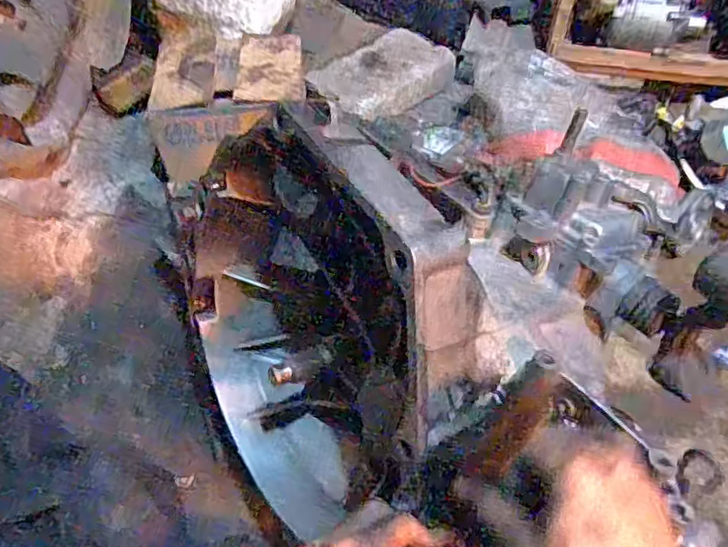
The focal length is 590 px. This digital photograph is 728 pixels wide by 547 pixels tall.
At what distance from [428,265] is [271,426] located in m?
0.379

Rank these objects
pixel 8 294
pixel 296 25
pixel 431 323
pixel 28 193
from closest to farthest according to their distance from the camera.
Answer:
1. pixel 431 323
2. pixel 8 294
3. pixel 28 193
4. pixel 296 25

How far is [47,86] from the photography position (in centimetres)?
111.2

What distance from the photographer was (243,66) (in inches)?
38.89

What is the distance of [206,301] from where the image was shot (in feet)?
2.062

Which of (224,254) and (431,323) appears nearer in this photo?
(431,323)

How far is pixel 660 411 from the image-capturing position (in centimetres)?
79.7

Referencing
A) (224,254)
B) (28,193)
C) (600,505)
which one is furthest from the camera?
(28,193)

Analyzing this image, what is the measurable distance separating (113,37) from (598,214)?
1.050 m

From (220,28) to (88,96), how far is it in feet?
1.068

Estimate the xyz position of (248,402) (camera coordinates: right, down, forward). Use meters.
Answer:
(-0.126, 0.140, 0.645)

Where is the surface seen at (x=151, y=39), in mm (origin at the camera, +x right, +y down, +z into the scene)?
(-403, -444, 1124)

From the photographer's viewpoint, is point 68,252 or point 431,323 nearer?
point 431,323

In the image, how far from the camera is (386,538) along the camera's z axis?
32.0cm

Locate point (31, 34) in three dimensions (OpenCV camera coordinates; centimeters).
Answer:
(-61.2, -43.9, 108.9)

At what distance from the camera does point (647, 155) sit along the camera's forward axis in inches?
35.80

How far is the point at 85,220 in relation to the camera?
1.031m

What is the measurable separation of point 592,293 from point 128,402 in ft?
2.143

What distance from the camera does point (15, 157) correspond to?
107.9 cm

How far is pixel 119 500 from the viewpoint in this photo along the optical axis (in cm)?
72.9

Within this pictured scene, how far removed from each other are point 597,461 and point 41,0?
1.216 meters

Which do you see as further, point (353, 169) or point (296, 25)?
point (296, 25)

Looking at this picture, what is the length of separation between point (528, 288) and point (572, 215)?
0.067m
